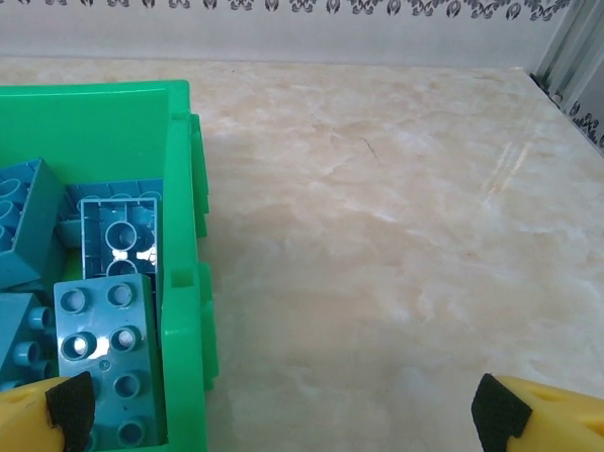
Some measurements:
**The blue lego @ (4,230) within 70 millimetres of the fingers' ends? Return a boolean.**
false

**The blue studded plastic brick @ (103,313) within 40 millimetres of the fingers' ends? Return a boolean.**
false

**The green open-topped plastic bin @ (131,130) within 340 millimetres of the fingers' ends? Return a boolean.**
true

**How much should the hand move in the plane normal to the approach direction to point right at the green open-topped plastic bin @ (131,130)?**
left 74 millimetres and up 39 millimetres

